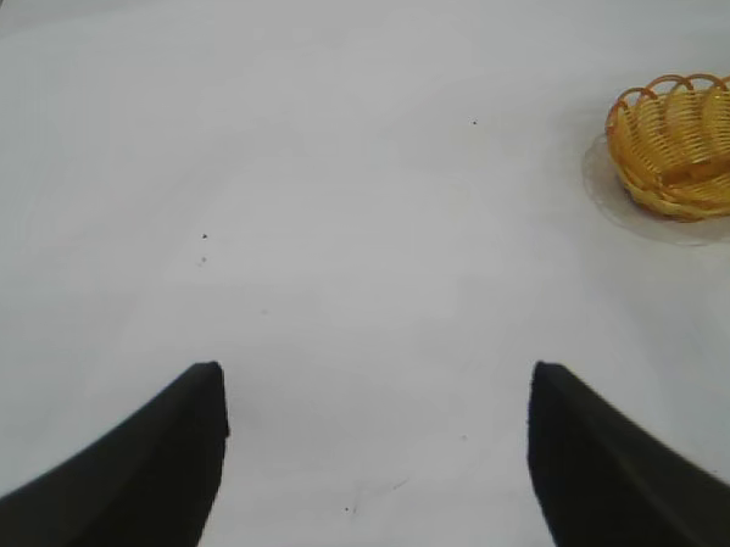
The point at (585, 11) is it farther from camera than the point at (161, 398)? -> yes
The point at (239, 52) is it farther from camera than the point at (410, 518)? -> yes
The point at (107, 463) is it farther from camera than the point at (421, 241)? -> no
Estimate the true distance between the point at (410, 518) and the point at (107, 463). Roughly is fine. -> 0.27 m
